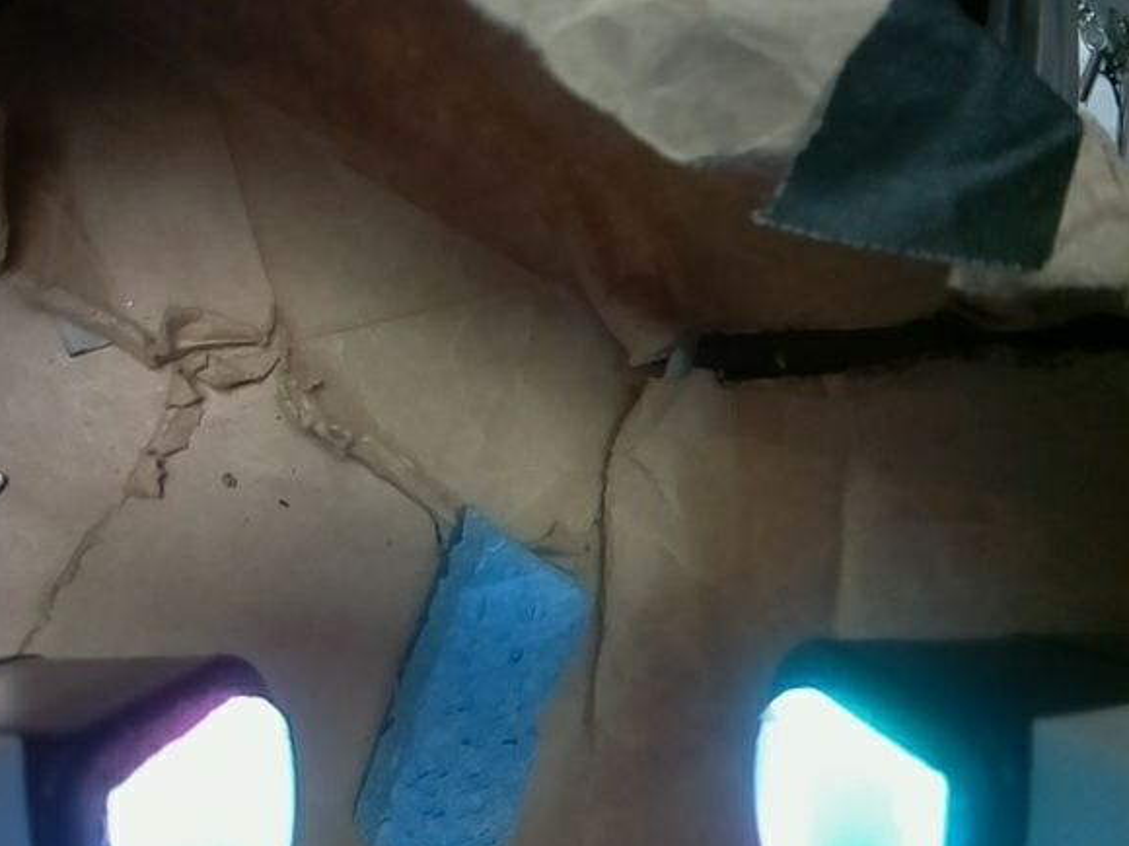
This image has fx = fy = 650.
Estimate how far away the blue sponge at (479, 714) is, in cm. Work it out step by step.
Actual size ≈ 2.9 cm
Edges: (399, 686), (536, 735)
Size in pixels = sqrt((536 - 399)^2 + (735 - 686)^2) = 145 px
Depth = focal length * actual size / size in pixels = 650 * 2.9 / 145 = 13.0 cm
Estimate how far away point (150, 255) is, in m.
0.118
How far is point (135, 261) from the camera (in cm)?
11.7
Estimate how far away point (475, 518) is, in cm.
13.6
